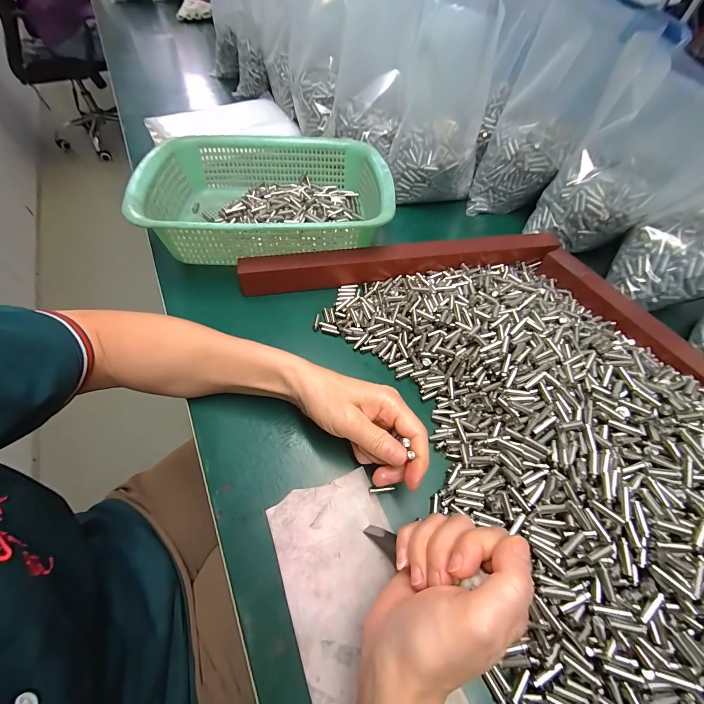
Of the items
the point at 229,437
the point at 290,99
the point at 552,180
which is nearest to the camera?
the point at 229,437

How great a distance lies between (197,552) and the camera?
0.419 meters

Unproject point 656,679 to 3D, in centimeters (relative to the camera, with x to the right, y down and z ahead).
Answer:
(17.5, 18.8, 18.1)

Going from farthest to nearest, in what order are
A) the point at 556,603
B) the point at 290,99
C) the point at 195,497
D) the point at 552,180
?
the point at 290,99, the point at 195,497, the point at 552,180, the point at 556,603

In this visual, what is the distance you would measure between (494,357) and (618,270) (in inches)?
9.17

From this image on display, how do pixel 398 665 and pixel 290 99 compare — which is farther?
pixel 290 99

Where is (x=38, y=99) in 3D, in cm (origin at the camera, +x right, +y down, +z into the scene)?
(-173.0, -139.5, 174.0)

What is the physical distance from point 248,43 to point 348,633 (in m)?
0.942

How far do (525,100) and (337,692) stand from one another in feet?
2.053

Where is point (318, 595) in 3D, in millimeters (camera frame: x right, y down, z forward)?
(-23, 172, 223)

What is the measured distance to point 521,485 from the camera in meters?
0.241

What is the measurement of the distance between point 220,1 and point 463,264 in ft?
2.609

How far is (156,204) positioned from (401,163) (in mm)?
334

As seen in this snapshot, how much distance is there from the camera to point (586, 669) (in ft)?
0.618

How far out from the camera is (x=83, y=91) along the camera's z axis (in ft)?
6.187

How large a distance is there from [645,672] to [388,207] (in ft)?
1.355

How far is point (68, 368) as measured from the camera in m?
0.238

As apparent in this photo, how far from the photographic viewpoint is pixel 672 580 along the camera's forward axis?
0.189m

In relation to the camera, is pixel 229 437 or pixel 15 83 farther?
pixel 15 83

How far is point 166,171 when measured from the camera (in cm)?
40.9

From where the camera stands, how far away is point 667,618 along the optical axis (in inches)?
7.47

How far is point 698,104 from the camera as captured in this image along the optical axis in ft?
1.056
